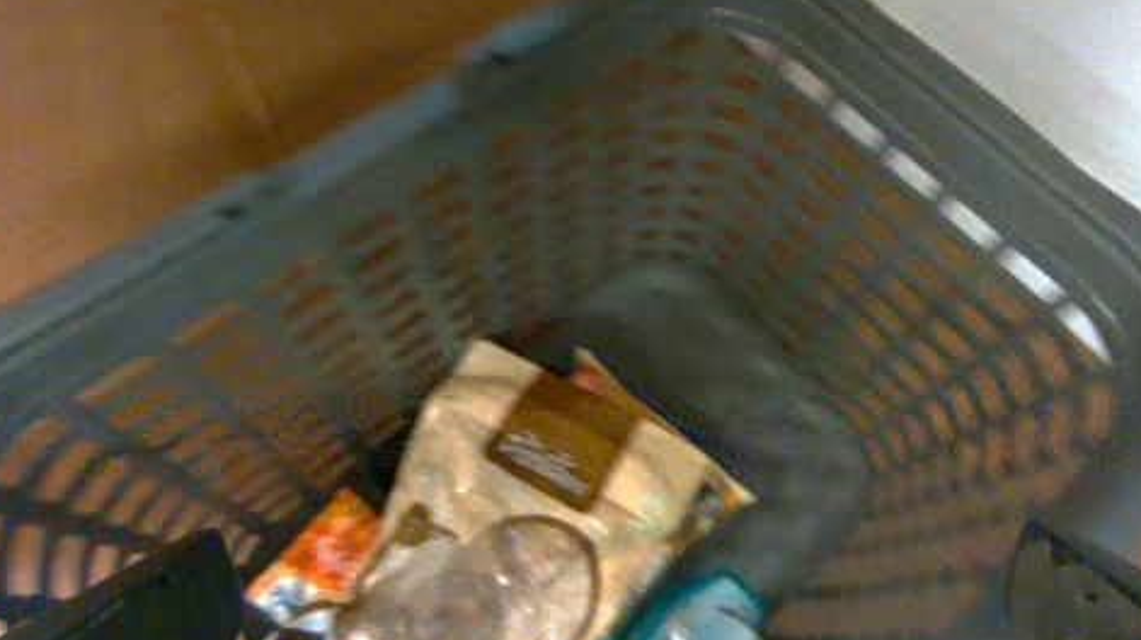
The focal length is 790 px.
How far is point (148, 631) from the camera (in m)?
0.078
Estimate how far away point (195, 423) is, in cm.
33.8
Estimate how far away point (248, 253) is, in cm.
28.9
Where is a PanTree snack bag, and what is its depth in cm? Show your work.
Pixel: (555, 495)
Opposite edges: (403, 466), (608, 636)
Size in pixels = √((608 − 403)² + (636 − 466)²) = 266 px
True size ≈ 14.6 cm
Depth = focal length × true size / size in pixels = 790 × 14.6 / 266 = 43.4 cm
